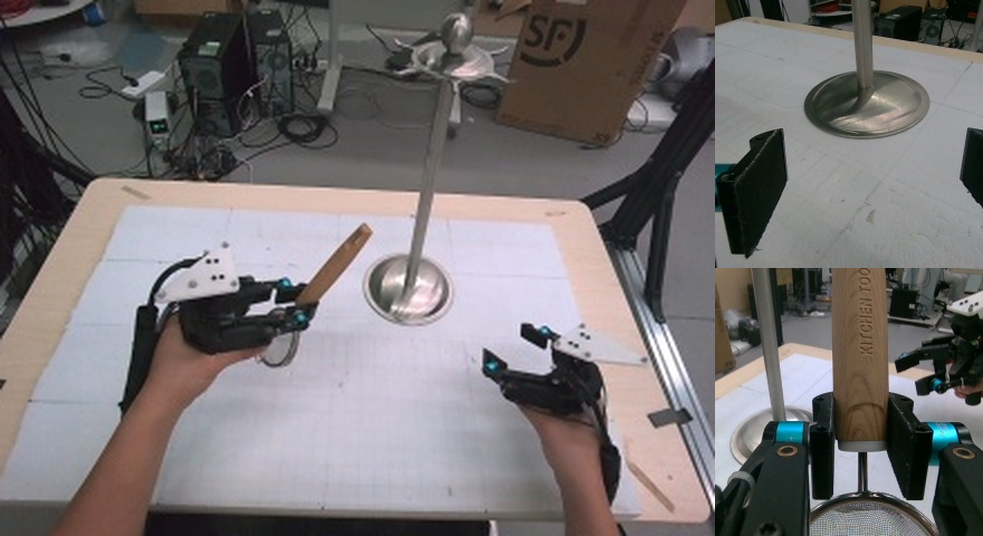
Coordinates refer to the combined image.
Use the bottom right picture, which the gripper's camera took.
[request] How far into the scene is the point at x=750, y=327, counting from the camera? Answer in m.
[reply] 2.277 m
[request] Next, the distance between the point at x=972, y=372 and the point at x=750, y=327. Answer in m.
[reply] 2.351 m
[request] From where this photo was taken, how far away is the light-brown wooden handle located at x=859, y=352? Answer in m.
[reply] 0.096 m
